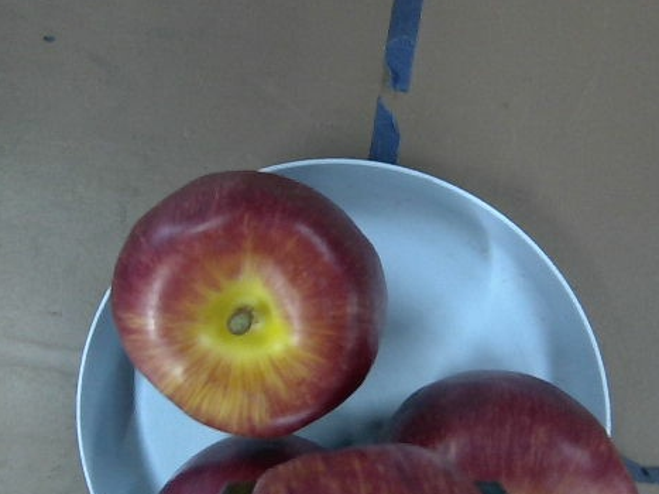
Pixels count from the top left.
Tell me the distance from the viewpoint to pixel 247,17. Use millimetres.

Its depth is about 235 millimetres.

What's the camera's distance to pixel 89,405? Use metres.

Around 0.233 metres.

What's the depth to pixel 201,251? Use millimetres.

The depth is 170 millimetres.

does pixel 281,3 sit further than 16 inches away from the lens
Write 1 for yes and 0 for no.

0

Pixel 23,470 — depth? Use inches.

Close to 10.1 inches.

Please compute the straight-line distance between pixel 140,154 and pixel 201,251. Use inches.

Estimated: 3.5 inches.

